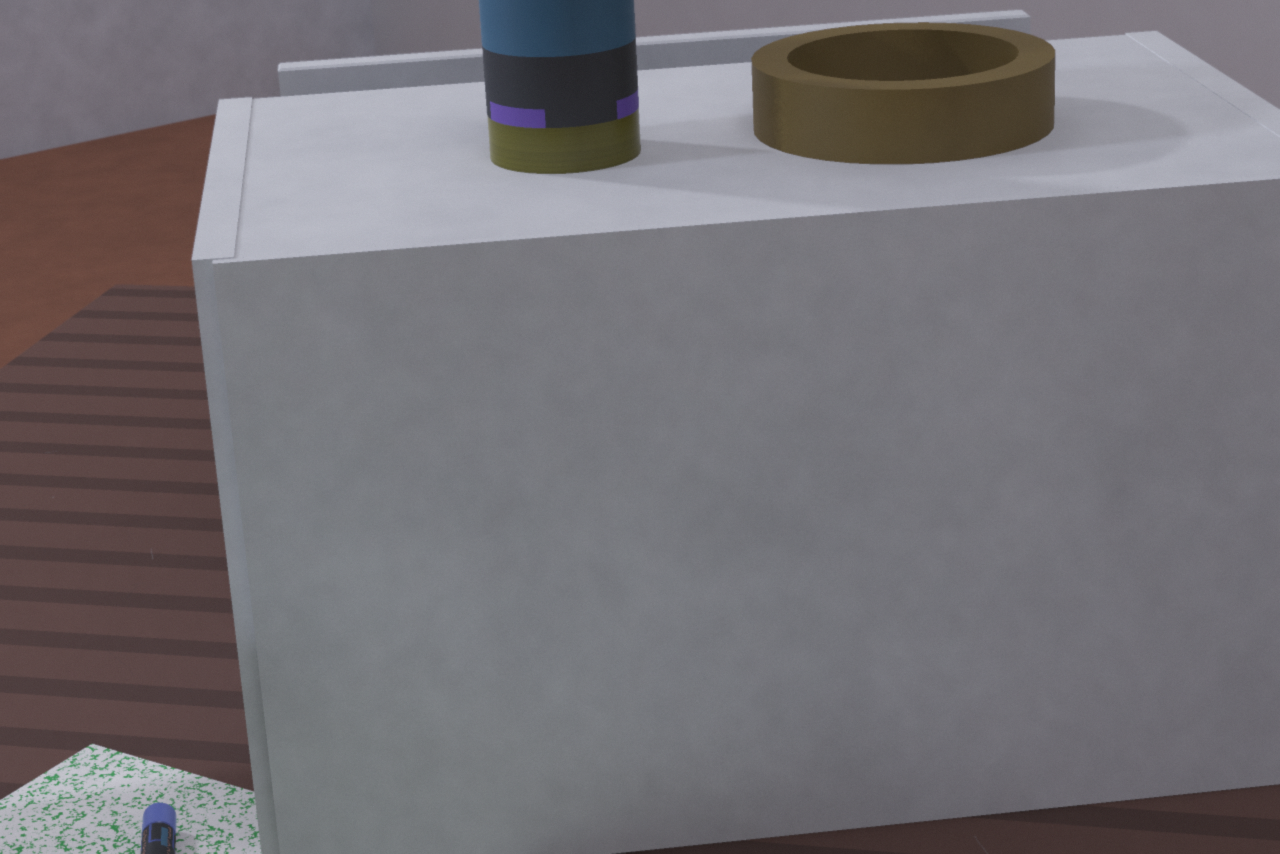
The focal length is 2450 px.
(1) Work out how far the point at (145, 92) is from the point at (550, 621). Measure in cm. Roughly is fine. Just the number.
Solution: 386
(2) Work out how far the point at (944, 130) is from the point at (953, 390). Measure in cm. Roughly is fine. Just the number.
Solution: 8
(3) Work out how far the point at (400, 779) is from the point at (729, 483). Measure in cm. Roughly is fine. Just the number.
Solution: 14
(4) From the camera's point of view, is the point at (550, 621) or the point at (145, 92) farther away?
Solution: point at (145, 92)
(5) Find the distance between the point at (400, 779) and the camera. Measure in cm. Roughly is fine. Just the number.
Solution: 77
(6) Estimate the distance from the camera to the point at (729, 483). Measure in cm. Roughly is fine. Just the number.
Solution: 75
(7) what depth is the point at (944, 130) at
Measure in cm. Roughly is fine. Just the number.
Solution: 77
(8) Need depth of the point at (953, 390) from the camera. Measure in cm. Roughly is fine. Just the number.
Solution: 75
